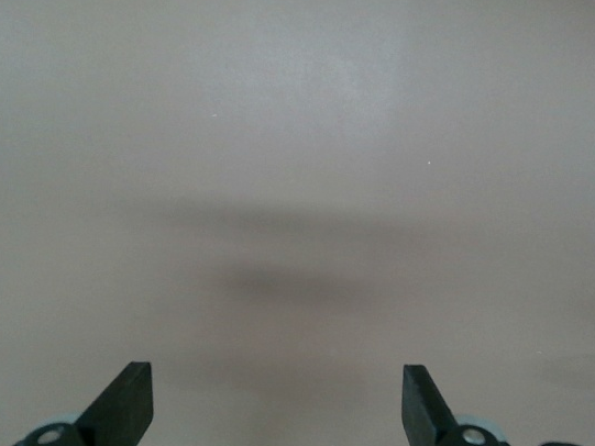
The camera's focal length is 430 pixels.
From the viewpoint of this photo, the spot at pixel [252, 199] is twenty-one inches away.
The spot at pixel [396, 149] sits twenty-one inches from the camera.
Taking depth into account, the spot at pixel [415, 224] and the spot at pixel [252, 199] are eight inches apart.
